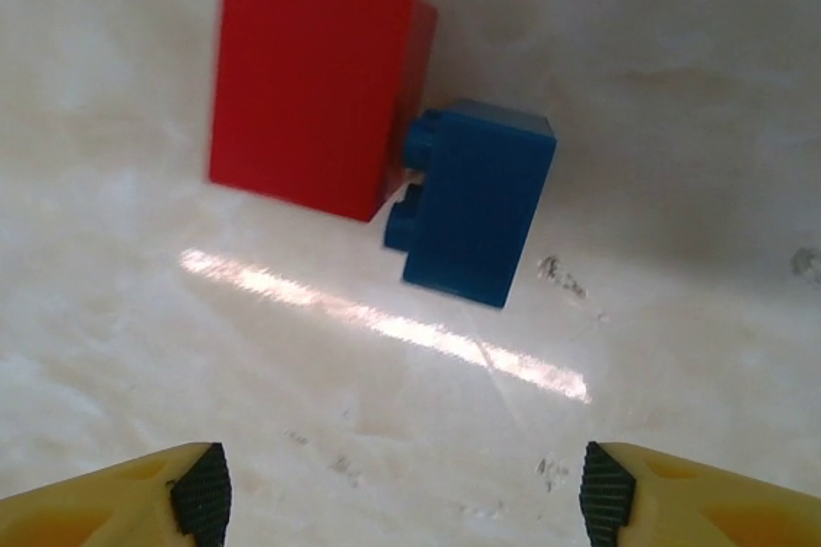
(1) Looking at a see-through print of this image from behind, is the red lego at pixel x=319, y=81 to the right or left of the smaller blue lego at pixel x=475, y=199?
Solution: right
(2) After img = np.fliplr(img), which side of the red lego at pixel x=319, y=81 is the smaller blue lego at pixel x=475, y=199 on, right or left?
Solution: left
